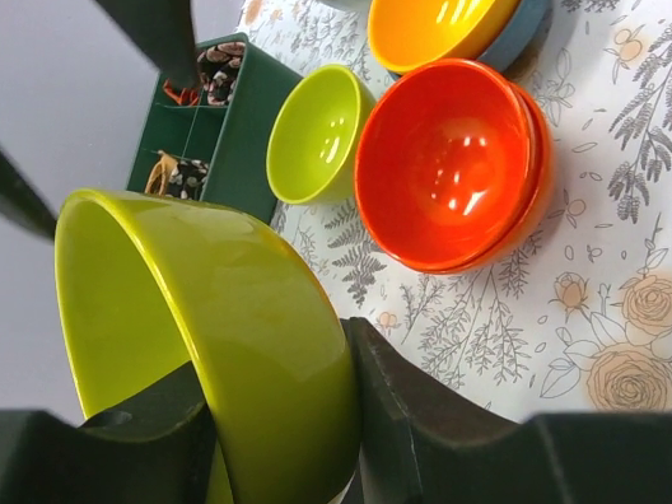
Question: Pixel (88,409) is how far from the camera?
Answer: 16.3 cm.

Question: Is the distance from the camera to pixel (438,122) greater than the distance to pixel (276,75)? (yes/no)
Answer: No.

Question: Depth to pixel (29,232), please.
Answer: 13.6 cm.

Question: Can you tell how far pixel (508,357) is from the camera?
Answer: 29.3 cm.

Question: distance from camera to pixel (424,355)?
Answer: 33.6 cm.

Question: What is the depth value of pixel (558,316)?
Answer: 27.8 cm.

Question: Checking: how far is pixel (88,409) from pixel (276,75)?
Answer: 38.0 cm.

